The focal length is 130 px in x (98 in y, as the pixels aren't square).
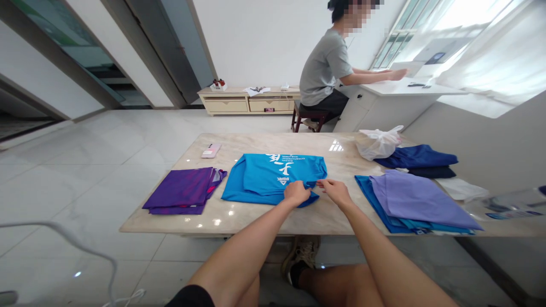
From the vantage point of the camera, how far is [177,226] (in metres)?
0.444

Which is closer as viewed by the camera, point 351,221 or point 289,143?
point 351,221

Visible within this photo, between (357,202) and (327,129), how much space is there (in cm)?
109.8

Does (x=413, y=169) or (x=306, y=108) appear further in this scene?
(x=306, y=108)

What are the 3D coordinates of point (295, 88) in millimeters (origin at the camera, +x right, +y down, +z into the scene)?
(341, -1190, 1821)

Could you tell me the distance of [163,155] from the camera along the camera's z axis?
4.930 feet

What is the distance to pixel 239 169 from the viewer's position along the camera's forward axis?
612 mm

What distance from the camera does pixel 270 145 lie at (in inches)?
30.13

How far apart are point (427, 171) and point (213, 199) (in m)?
0.885

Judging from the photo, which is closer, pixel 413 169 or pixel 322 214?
pixel 322 214

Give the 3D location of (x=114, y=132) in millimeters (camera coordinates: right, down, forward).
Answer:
(-2007, -361, 1705)

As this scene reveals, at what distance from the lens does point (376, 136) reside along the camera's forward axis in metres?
0.596

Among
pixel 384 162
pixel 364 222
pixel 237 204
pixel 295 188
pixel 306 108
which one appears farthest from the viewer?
pixel 306 108

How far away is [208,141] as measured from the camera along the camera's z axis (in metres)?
0.805

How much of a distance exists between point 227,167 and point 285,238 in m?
1.197

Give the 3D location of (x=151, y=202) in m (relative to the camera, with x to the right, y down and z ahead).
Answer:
(-0.434, 0.232, 0.483)

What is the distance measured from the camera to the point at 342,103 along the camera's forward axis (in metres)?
1.172

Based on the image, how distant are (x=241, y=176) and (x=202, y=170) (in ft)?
0.635

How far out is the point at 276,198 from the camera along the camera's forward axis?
50.7 cm

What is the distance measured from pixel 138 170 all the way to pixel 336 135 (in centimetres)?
182.8

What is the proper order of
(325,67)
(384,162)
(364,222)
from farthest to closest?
1. (325,67)
2. (384,162)
3. (364,222)

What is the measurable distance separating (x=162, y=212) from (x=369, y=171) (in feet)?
2.868

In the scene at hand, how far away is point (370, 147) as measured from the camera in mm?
621
